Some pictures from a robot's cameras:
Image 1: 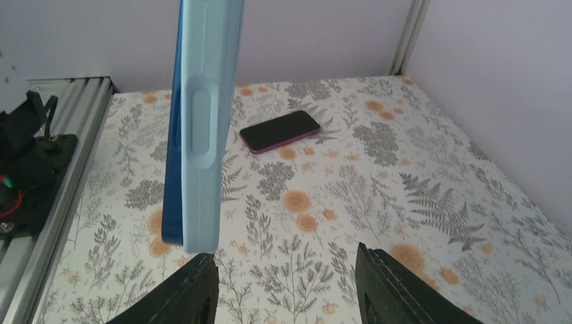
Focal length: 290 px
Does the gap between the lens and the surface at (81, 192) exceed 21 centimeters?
Yes.
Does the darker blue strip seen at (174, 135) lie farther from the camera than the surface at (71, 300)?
No.
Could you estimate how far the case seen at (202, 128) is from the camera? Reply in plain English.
It's 8.2 centimeters away.
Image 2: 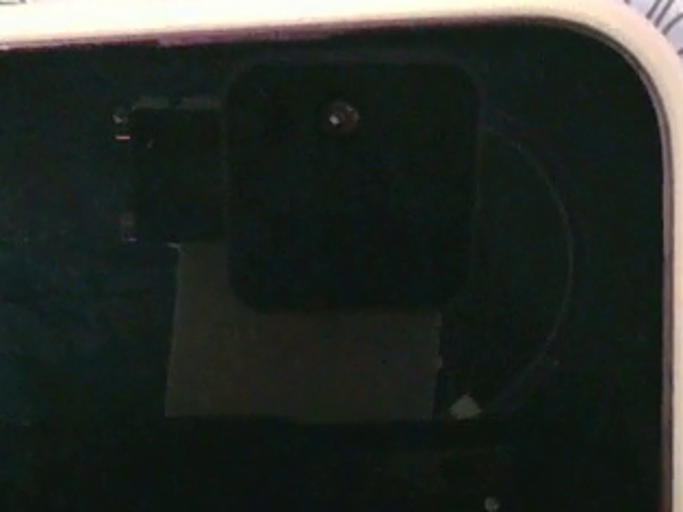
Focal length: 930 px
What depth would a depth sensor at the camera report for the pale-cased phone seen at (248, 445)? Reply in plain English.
It's about 8.7 centimeters away.
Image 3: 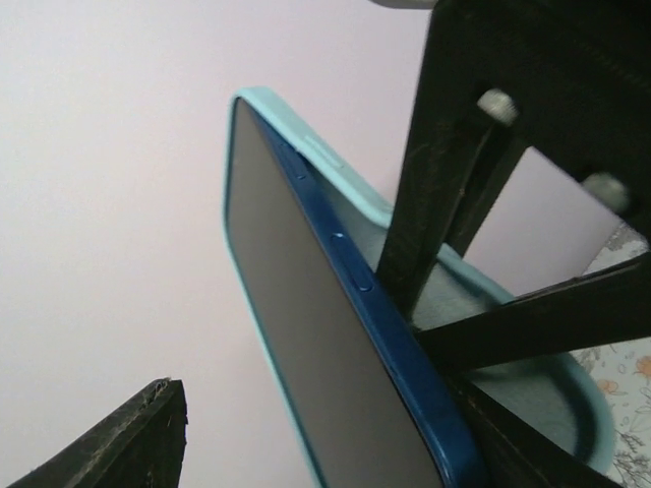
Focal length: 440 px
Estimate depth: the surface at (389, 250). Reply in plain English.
Close to 10.0 centimeters.
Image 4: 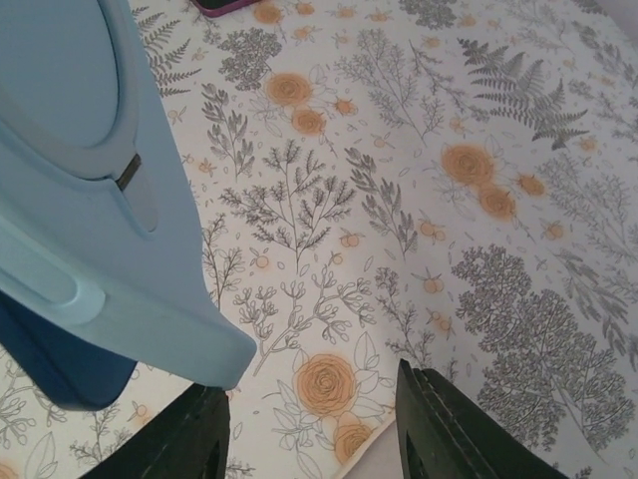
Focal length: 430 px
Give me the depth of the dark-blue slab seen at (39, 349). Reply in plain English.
Roughly 7.7 centimeters.
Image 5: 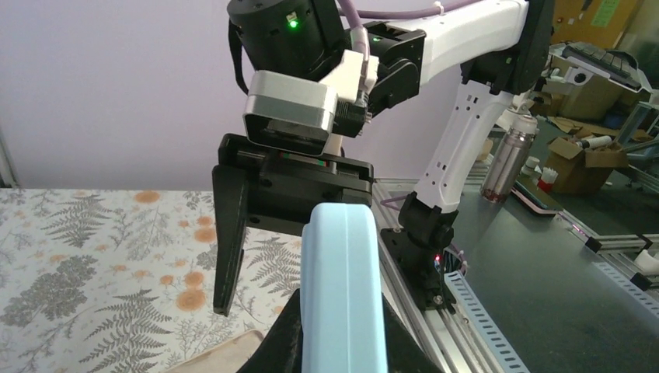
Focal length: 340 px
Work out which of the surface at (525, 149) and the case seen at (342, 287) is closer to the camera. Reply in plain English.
Pretty sure it's the case seen at (342, 287).
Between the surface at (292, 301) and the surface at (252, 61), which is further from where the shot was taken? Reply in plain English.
Farther: the surface at (252, 61)
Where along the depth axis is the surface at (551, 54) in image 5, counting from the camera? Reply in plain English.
Depth: 66.1 centimeters.
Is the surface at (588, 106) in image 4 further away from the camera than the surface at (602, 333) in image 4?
Yes.
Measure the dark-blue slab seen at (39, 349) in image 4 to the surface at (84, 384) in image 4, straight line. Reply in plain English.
I'd say 1.5 centimeters.
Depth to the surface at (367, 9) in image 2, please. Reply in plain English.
Its depth is about 8.7 centimeters.
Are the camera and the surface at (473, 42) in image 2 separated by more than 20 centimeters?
No.
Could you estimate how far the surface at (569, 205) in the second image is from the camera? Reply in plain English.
About 8.8 centimeters.
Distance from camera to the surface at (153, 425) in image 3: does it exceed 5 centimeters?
Yes.
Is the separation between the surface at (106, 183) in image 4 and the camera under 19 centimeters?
Yes.
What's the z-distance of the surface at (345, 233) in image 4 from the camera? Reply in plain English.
Maybe 32.9 centimeters.
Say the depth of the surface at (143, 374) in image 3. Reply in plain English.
Its depth is about 35.2 centimeters.
